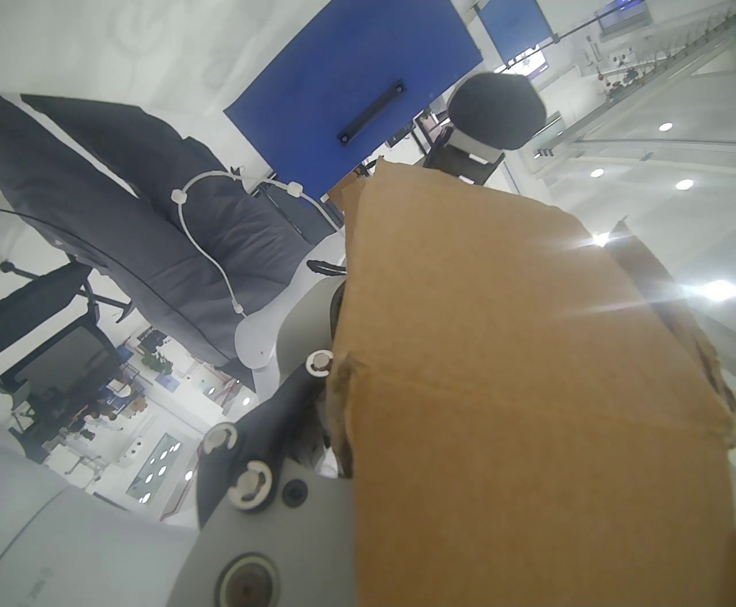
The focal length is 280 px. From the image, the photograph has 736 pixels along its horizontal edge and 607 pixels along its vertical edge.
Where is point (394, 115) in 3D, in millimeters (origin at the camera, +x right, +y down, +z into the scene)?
(66, -329, 474)

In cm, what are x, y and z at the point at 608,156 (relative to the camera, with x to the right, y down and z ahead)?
(443.3, -258.6, 452.9)

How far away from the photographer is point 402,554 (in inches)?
1.95

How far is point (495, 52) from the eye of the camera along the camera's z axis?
405.7cm

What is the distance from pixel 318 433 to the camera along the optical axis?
0.262 ft

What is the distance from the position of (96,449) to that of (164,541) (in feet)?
20.247

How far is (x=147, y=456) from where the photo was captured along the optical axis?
4.743 meters

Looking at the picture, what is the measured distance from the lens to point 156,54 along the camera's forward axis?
22.5 centimetres

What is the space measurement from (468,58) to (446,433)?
23.47 inches

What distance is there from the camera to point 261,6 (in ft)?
0.883

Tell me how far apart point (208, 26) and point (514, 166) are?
6346mm

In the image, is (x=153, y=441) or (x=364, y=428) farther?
(x=153, y=441)

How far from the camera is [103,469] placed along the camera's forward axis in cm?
428.4

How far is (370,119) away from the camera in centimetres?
46.5

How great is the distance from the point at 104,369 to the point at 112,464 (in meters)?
4.646

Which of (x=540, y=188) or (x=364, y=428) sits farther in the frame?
(x=540, y=188)

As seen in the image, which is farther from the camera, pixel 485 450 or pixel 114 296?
pixel 114 296
